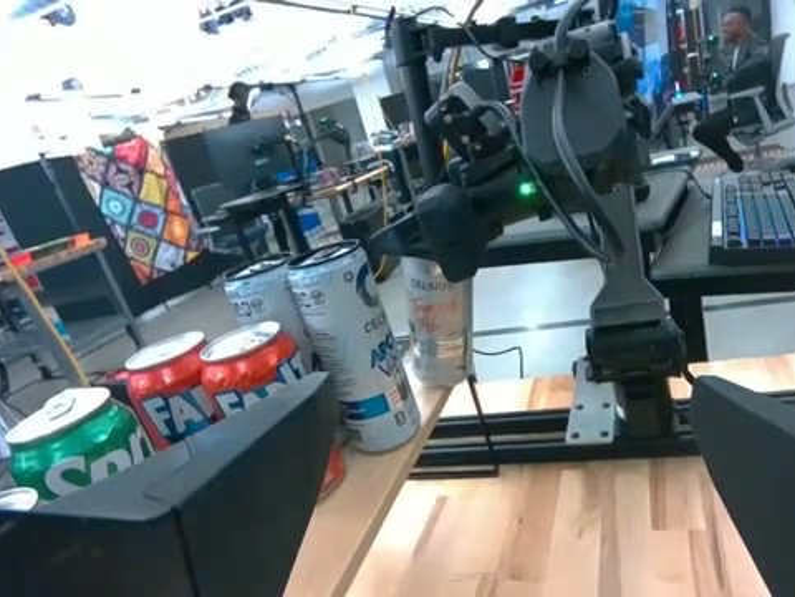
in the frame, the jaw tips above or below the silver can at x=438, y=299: Below
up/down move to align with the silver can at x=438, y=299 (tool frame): 3.5 inches down
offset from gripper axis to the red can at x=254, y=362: 5.7 inches left and 3.8 inches down
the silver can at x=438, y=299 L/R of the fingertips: Left
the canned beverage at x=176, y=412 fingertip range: 13.1 inches
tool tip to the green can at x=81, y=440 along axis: 6.1 inches
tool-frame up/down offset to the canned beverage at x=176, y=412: 5.4 inches down
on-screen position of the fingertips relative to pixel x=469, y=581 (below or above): Above
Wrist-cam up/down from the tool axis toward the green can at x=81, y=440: Down
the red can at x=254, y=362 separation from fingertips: 10.7 inches
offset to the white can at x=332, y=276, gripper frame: 4.1 inches left, 2.1 inches down and 10.0 inches forward
